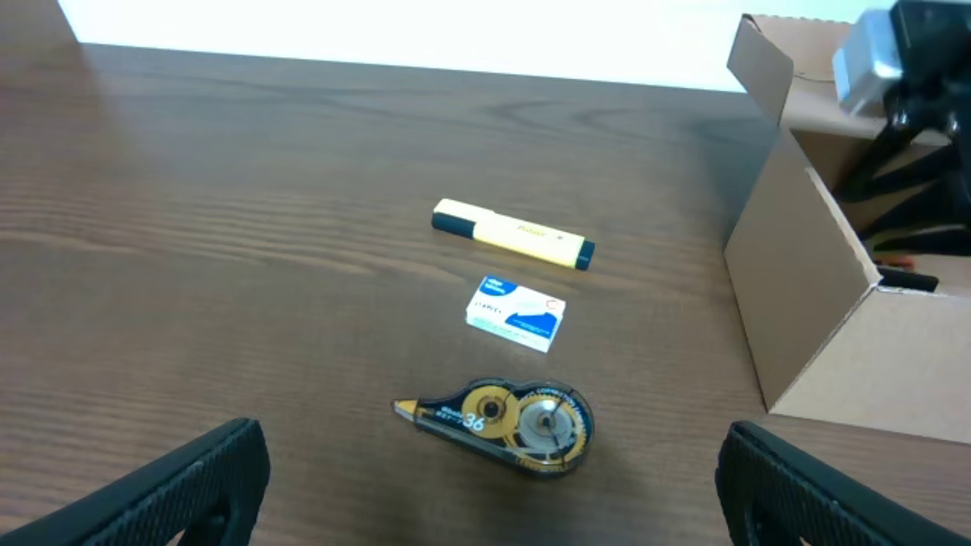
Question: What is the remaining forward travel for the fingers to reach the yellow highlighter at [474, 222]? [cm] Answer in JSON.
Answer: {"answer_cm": 25.8}

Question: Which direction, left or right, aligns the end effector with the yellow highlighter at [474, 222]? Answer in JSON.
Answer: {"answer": "left"}

